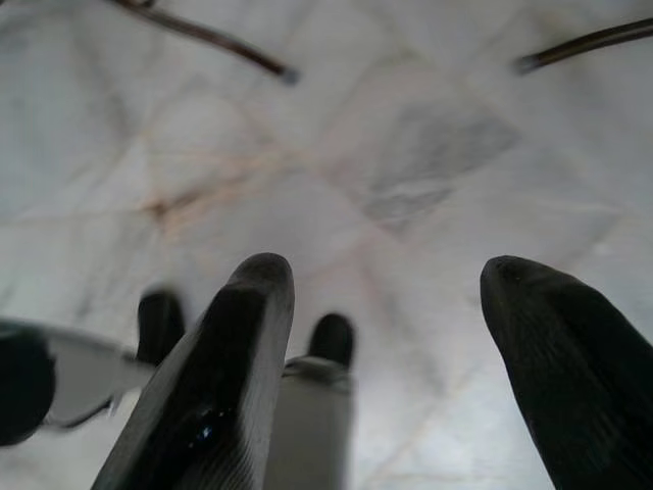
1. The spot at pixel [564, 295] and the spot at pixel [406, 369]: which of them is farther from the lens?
spot at pixel [406, 369]
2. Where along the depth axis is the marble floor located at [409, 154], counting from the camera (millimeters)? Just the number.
652
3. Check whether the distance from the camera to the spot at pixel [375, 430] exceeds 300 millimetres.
Yes.
